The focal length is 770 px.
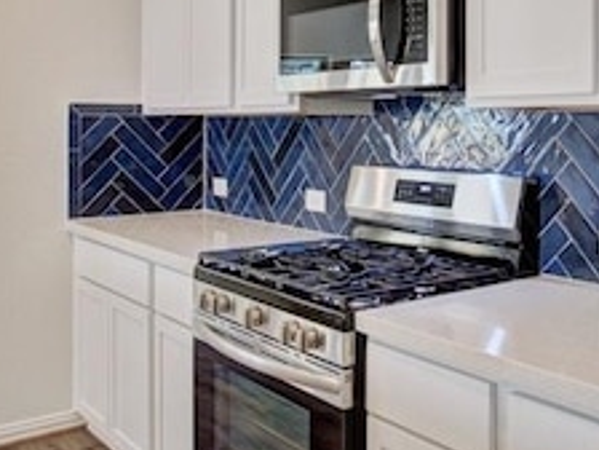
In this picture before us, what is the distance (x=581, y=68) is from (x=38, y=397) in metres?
2.76

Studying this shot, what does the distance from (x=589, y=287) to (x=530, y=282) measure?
15cm

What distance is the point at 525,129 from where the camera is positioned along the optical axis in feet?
6.81

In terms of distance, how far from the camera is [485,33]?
1.81m

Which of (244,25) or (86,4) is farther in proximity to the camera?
(86,4)

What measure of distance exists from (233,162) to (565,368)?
245cm

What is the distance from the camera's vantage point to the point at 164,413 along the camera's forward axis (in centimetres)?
276

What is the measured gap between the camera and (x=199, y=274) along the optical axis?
2.32 meters

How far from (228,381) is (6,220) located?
1.58 metres

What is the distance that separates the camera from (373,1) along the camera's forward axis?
1.95 meters

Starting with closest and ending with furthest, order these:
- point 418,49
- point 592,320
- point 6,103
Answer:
point 592,320 < point 418,49 < point 6,103

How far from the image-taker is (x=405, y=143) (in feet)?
8.28

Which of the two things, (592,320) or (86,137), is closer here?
(592,320)

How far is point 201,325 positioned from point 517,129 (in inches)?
41.7

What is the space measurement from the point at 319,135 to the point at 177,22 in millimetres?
797

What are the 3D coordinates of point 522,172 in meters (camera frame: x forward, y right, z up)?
(2.09, 0.63, 0.15)

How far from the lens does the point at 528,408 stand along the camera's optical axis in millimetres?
1389

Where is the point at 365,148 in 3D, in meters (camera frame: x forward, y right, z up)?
(2.72, 0.24, 0.28)

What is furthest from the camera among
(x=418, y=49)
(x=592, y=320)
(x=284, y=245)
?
(x=284, y=245)

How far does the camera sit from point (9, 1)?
10.7 ft

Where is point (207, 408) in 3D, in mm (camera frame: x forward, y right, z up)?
(2359, -250, -514)

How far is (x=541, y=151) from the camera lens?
2035mm

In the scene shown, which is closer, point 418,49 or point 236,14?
point 418,49
